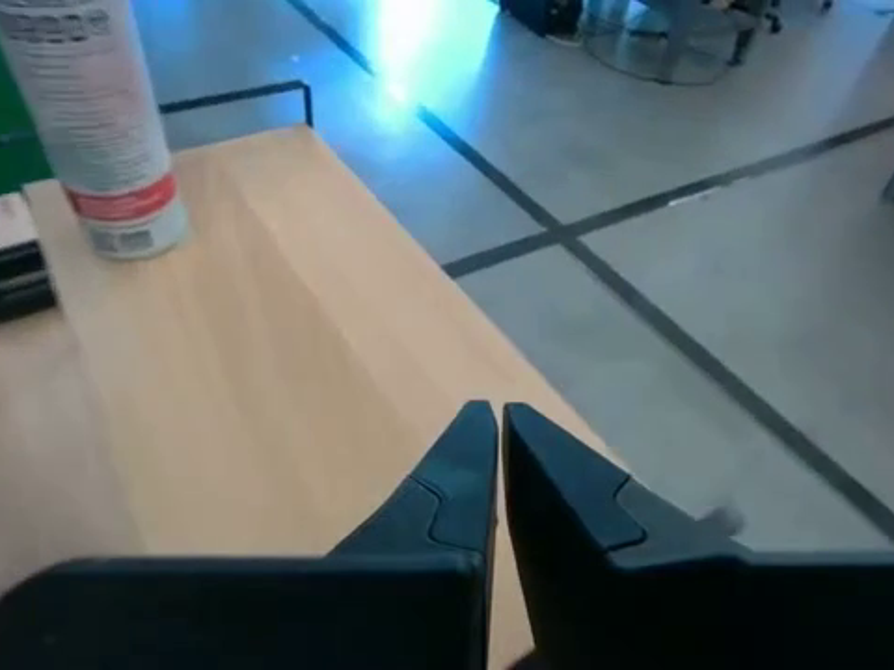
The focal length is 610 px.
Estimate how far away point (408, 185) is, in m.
2.15
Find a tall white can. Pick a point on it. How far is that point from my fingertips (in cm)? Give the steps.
Where the fingertips would meet: pixel (512, 433), depth ≈ 10.9 cm
Tall white can: pixel (69, 40), depth ≈ 26.4 cm
Forward = object depth - fingertip depth = 26.4 - 10.9 = 15.5 cm
Right of the fingertips ≈ -17.9 cm
Down from the fingertips ≈ -14.6 cm
Distance = √(forward² + right² + down²) = √(15.5² + (-17.9)² + (-14.6)²) = 27.8 cm
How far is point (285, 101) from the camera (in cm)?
254.6
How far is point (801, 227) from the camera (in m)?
2.17
